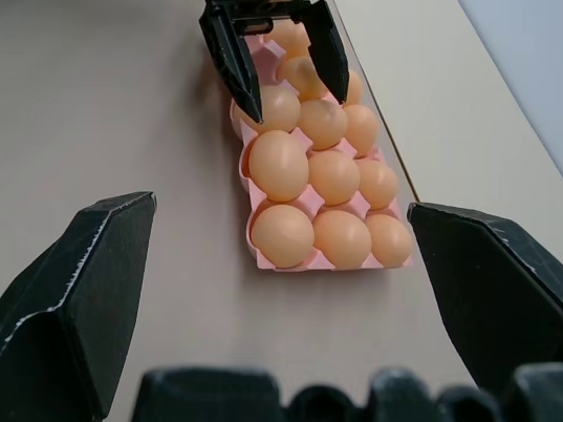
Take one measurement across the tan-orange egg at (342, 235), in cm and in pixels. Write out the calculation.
True size ≈ 3.7 cm
Edge pixels: (342, 211), (342, 269)
Apparent size = 269 - 211 = 58 px
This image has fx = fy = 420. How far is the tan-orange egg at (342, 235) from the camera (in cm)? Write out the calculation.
Distance from the camera = focal length * true size / apparent size = 420 * 3.7 / 58 = 26.8 cm
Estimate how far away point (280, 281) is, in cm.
26.3
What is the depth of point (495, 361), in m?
0.072
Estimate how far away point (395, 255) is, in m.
0.283
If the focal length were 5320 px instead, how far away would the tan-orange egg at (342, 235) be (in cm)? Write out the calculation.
Distance from the camera = focal length * true size / apparent size = 5320 * 3.7 / 58 = 339.4 cm
